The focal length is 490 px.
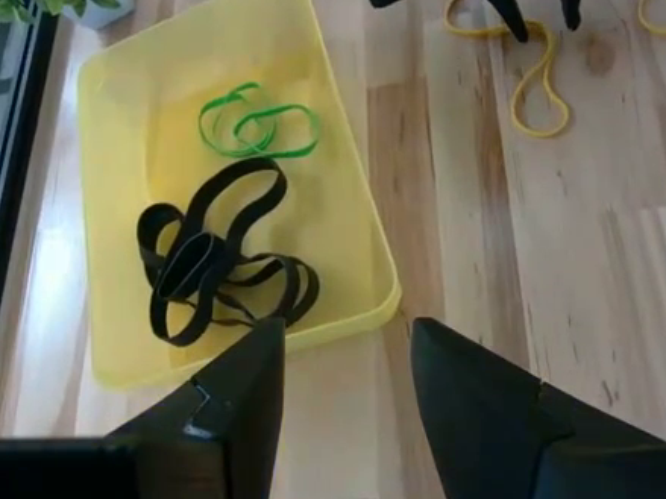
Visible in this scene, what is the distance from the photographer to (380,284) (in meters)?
0.319

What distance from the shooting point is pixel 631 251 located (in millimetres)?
285

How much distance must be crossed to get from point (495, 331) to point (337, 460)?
12.2 centimetres

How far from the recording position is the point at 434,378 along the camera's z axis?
0.091 meters

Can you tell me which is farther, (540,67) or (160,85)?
(160,85)

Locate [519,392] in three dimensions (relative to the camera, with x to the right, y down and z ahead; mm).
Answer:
(27, 21, 72)

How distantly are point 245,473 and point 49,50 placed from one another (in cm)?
55.0

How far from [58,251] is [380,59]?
0.306 meters

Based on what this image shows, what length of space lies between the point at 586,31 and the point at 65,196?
42.3cm

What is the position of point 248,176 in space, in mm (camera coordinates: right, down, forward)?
(-64, -55, 370)

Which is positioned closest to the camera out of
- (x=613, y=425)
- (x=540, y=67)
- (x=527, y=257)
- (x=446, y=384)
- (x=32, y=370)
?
(x=613, y=425)

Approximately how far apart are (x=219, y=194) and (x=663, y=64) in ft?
1.005

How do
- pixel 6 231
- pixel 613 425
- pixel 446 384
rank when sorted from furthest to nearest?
pixel 6 231 → pixel 446 384 → pixel 613 425

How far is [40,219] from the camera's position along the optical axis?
420 millimetres

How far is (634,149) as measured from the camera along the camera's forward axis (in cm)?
30.2

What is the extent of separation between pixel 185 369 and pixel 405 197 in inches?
7.36

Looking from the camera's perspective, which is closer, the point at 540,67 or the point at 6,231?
the point at 540,67

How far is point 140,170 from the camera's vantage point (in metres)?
0.399

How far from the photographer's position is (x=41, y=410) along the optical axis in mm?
363

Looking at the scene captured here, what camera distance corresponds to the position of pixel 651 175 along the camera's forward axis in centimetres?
29.5

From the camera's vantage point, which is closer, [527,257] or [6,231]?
[527,257]

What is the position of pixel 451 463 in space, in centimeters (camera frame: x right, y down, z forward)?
(2.0, 3.7, 8.5)

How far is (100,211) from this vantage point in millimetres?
347
